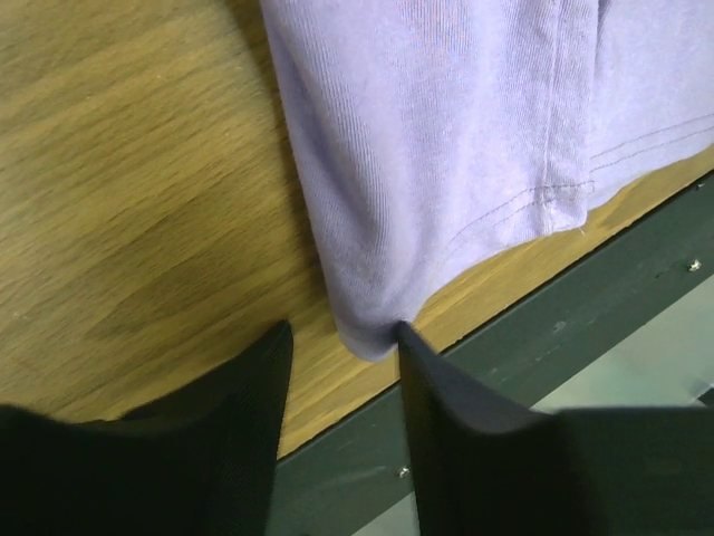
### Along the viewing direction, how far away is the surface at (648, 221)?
about 237 mm

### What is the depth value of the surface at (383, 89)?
about 103 mm

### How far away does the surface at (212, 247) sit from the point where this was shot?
about 120 mm

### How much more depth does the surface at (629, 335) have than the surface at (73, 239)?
about 227 mm

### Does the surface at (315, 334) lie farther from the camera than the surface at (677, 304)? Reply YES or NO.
NO

